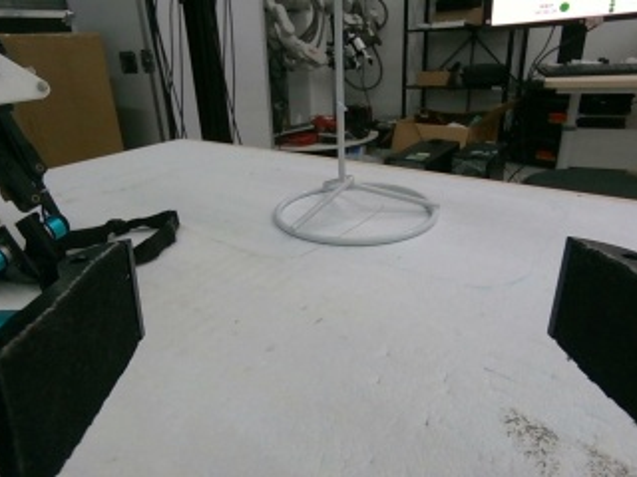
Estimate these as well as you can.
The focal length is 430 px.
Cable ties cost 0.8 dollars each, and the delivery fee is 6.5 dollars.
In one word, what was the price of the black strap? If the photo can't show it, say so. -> Unknown
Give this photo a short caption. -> Robot gripper view of a lab workbench
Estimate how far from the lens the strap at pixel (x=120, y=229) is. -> about 34.1 cm
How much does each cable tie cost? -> Each cable tie costs 0.8 dollars.
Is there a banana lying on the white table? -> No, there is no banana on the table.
